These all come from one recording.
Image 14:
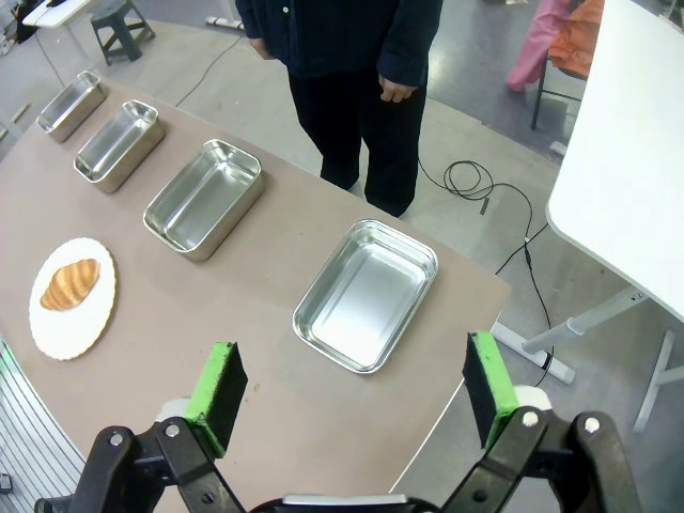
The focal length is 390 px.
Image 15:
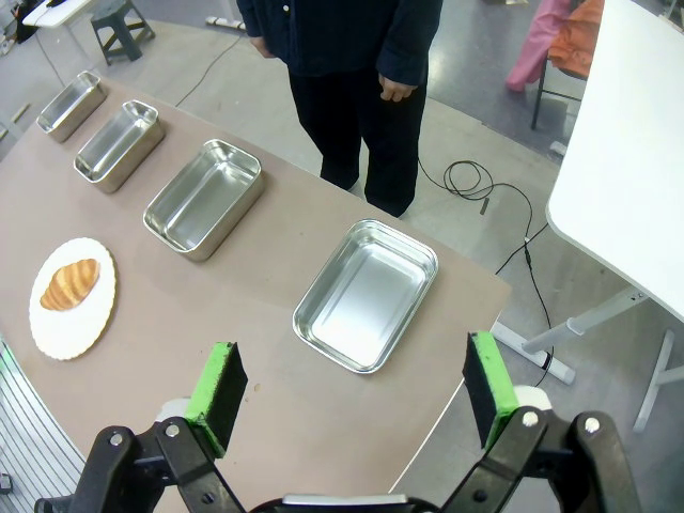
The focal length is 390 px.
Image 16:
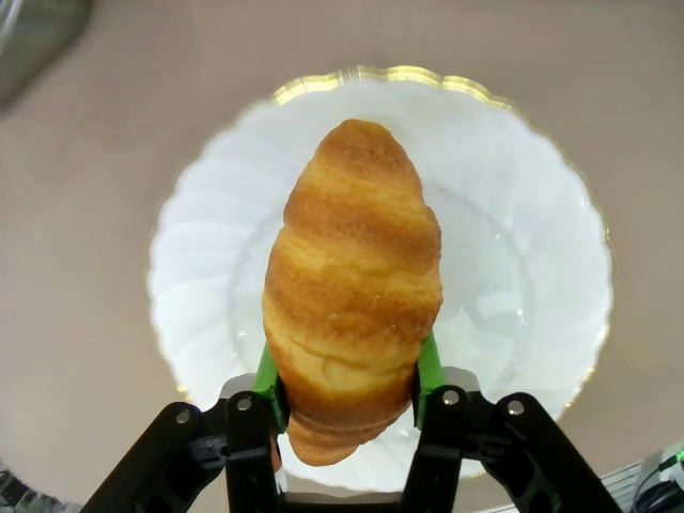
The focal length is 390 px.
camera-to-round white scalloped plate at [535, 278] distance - 13 centimetres
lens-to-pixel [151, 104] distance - 13 centimetres
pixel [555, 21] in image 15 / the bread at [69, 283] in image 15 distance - 204 centimetres
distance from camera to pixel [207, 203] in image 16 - 13 centimetres
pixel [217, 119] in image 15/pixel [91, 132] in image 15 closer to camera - pixel [91, 132] in image 15
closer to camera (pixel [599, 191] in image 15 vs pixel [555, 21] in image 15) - pixel [599, 191] in image 15
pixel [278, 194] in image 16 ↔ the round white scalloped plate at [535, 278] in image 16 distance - 10 centimetres
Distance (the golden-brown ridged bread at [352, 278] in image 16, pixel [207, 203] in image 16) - 7 centimetres
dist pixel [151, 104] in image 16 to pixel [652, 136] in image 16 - 20 centimetres
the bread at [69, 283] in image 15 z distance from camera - 53 centimetres
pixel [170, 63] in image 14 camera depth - 215 centimetres
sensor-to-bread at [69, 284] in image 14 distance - 53 centimetres
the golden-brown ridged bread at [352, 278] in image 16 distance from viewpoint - 10 centimetres
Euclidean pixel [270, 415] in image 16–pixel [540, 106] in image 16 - 14 centimetres
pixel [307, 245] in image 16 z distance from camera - 11 centimetres
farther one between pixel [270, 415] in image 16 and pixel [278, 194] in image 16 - pixel [278, 194] in image 16
